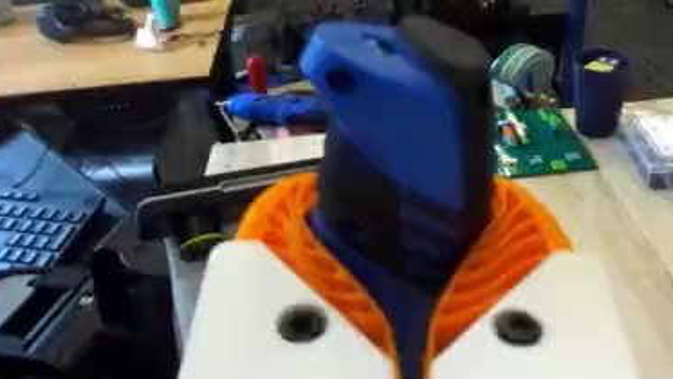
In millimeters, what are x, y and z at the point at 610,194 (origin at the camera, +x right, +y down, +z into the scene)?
(303, 5, 709)

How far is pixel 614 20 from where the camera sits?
292.7 centimetres

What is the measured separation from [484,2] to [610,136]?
5.455ft

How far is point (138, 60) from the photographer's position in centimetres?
146.6

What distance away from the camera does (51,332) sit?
0.374m

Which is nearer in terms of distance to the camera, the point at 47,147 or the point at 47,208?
the point at 47,208

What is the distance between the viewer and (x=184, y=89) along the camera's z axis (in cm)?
138.3

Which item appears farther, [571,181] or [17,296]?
[571,181]

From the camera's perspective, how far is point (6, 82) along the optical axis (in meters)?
1.429

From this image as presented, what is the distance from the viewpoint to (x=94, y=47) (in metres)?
1.545

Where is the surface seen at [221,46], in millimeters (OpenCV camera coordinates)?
(-266, -334, 1536)

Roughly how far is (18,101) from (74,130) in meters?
0.133

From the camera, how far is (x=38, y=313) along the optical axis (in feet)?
1.305

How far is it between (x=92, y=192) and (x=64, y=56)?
0.815m

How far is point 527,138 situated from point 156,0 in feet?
3.529

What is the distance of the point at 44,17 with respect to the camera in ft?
5.231

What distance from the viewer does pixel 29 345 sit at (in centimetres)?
37.0

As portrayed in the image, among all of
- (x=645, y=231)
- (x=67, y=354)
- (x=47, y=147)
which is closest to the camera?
(x=67, y=354)

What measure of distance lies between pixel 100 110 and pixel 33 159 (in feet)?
2.151

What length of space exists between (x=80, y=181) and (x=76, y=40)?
0.865m

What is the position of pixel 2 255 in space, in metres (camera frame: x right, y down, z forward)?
(-0.349, 0.068, 0.732)

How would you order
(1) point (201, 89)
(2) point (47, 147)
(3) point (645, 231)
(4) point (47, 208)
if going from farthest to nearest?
(1) point (201, 89) > (2) point (47, 147) > (4) point (47, 208) > (3) point (645, 231)
